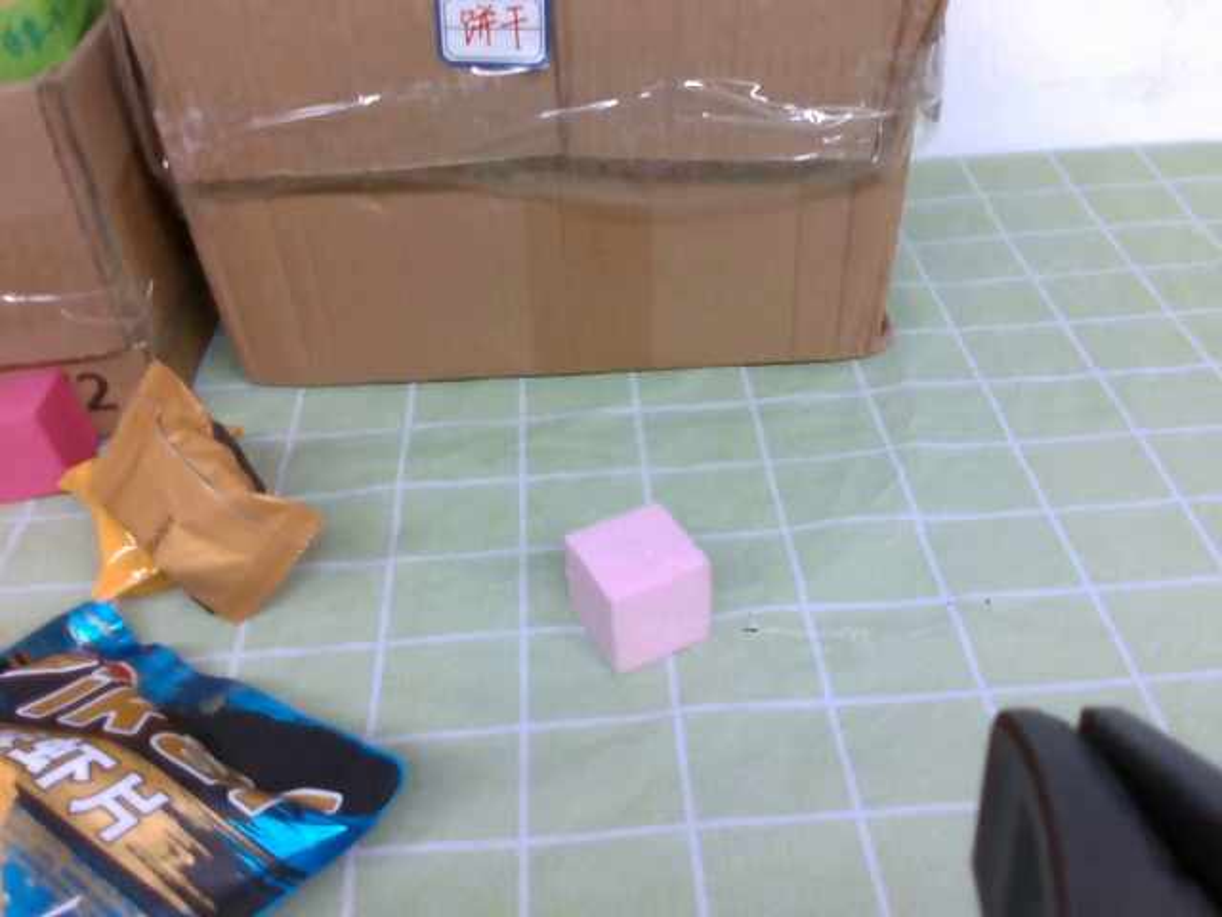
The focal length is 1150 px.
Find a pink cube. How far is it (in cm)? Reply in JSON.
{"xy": [640, 583], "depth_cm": 36.6}
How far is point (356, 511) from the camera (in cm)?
44.9
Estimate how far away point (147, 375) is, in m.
0.41
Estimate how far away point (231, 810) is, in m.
0.31
